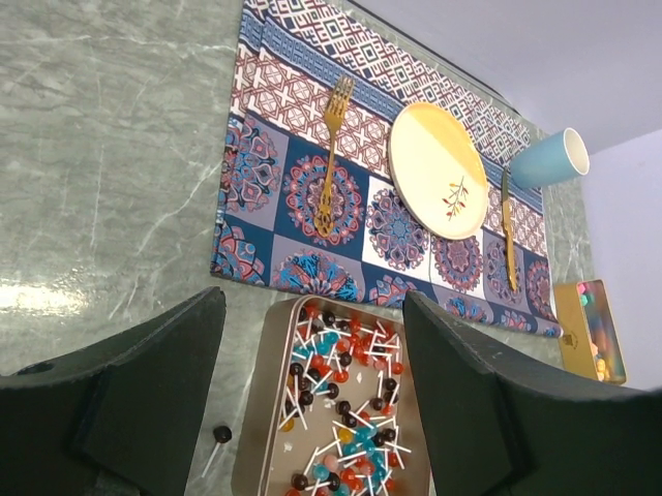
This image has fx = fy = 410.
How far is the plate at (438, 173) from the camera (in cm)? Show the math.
True span ≈ 20.6 cm
Edge pixels: (405, 108), (469, 235)
Span in the image = √((469 - 405)² + (235 - 108)²) = 142 px
Depth = focal length · true span / span in the image = 410 · 20.6 / 142 = 59.5 cm
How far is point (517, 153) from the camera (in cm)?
75.7
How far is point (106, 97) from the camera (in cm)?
34.9
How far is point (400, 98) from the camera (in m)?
0.583
